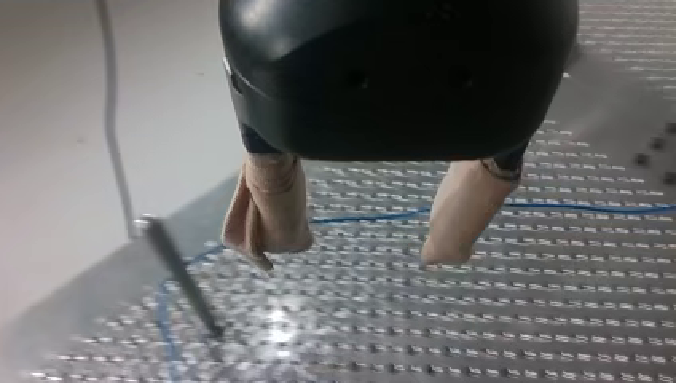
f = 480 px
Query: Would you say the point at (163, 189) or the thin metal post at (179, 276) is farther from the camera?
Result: The point at (163, 189)
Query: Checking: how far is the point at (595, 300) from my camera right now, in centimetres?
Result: 39.2 centimetres
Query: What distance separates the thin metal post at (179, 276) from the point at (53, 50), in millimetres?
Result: 425 millimetres
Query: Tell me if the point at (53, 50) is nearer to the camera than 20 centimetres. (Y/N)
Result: N
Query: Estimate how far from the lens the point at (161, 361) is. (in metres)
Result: 0.363 metres
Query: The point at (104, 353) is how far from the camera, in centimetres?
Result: 36.7 centimetres
